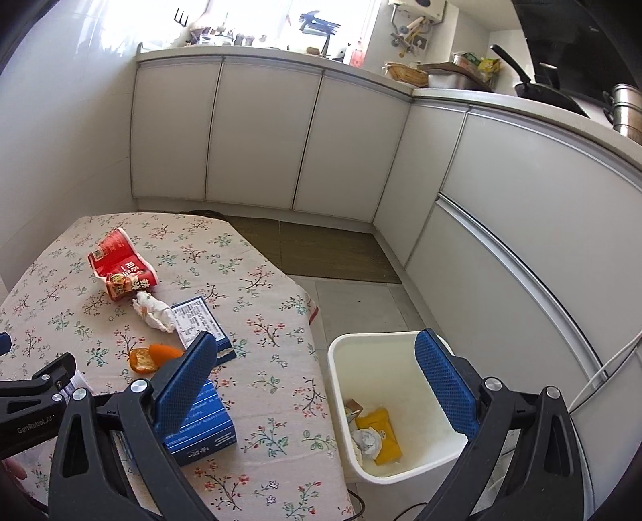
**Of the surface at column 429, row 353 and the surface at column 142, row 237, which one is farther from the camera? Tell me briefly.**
The surface at column 142, row 237, I'd say.

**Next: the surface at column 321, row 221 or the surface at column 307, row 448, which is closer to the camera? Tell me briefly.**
The surface at column 307, row 448 is the nearer one.

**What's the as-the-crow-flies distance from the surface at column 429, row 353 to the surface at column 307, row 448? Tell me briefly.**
It's about 20.3 cm.

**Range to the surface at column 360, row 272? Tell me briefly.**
It's about 97.9 cm away.

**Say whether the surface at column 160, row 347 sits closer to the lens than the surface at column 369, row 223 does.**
yes

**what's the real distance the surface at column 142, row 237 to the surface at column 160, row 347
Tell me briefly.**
About 29.1 cm.

